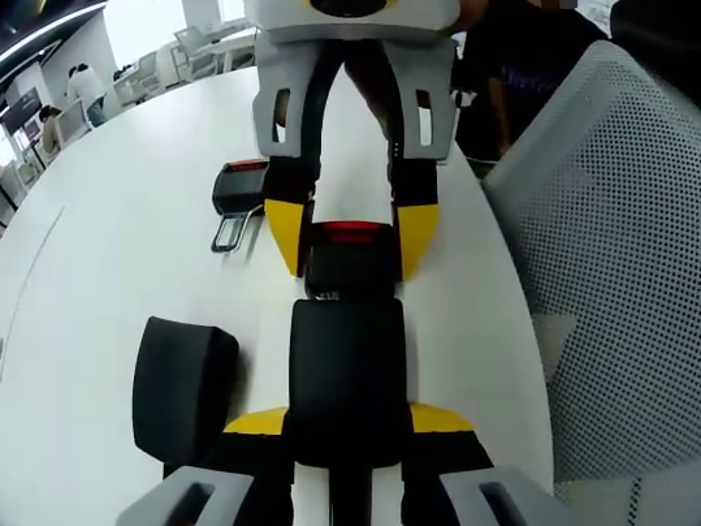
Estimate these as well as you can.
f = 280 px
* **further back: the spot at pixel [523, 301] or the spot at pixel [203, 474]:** the spot at pixel [523, 301]
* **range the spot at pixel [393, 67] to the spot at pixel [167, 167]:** 27 cm
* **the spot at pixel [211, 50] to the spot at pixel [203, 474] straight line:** 223 cm
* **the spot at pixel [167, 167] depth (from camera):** 25 cm
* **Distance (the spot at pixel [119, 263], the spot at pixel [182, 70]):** 450 cm
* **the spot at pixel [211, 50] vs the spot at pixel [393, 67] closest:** the spot at pixel [393, 67]
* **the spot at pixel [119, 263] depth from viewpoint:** 18 cm
